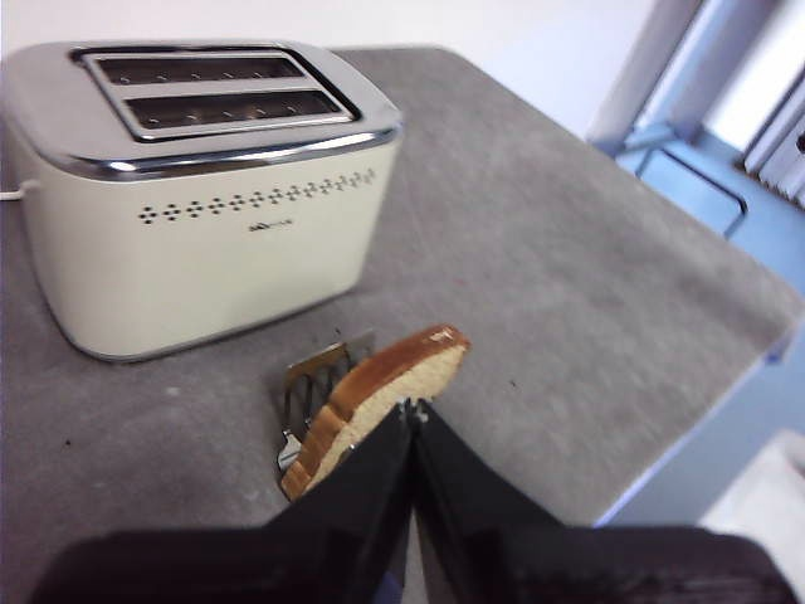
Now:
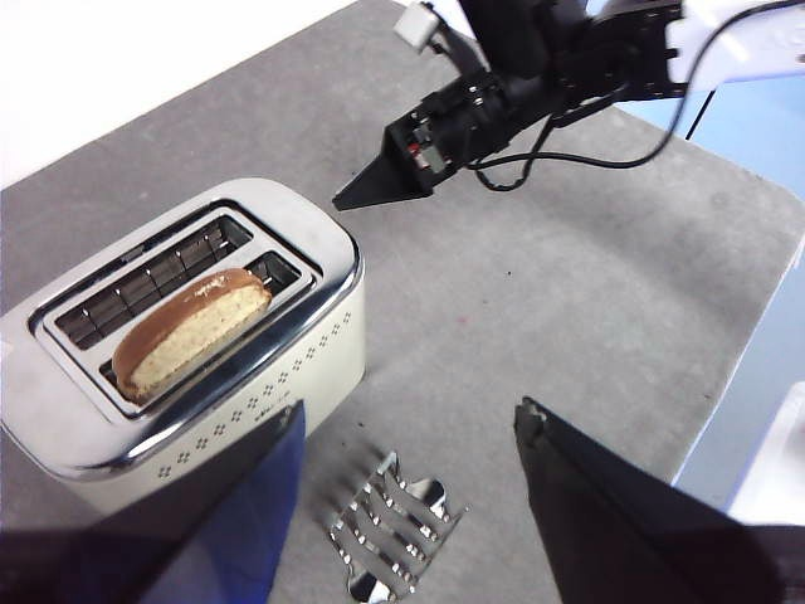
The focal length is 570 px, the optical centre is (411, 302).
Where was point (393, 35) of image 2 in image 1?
[451, 75]
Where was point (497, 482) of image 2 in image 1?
[463, 417]
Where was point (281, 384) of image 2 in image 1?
[287, 200]
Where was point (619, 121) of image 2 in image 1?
[641, 190]
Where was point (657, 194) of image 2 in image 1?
[667, 249]
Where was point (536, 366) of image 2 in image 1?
[525, 339]
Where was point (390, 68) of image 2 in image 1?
[444, 93]
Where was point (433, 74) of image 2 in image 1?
[482, 111]
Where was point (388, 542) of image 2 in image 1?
hidden
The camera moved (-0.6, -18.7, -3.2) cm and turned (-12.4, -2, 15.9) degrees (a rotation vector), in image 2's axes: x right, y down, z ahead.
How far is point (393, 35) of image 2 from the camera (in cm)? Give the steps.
Match in image 1: (451, 75)
Lens distortion: small
Corrected for the turn = (451, 75) rotated by (12.4, 2, -15.9) degrees = (387, -89)
Shift in y = -89 - 35 = -124 px
Pixels from centre = -89 - 302 = -391 px
Depth = (focal length * move down - pixels from centre * move ahead) / shift = (570 * (-18.7) - (-391) * (-3.2)) / (-124) = (-10659 - 1251.2) / (-124) = -11910.2 / (-124) = 96.1 cm
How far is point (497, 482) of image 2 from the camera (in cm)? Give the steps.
Match in image 1: (463, 417)
Lens distortion: small
Corrected for the turn = (463, 417) rotated by (12.4, 2, -15.9) degrees = (494, 273)
Shift in y = 273 - 482 = -209 px
Pixels from centre = 273 - 302 = -29 px
Depth = (focal length * move down - pixels from centre * move ahead) / shift = (570 * (-18.7) - (-29) * (-3.2)) / (-209) = (-10659 - 92.8) / (-209) = -10751.8 / (-209) = 51.4 cm
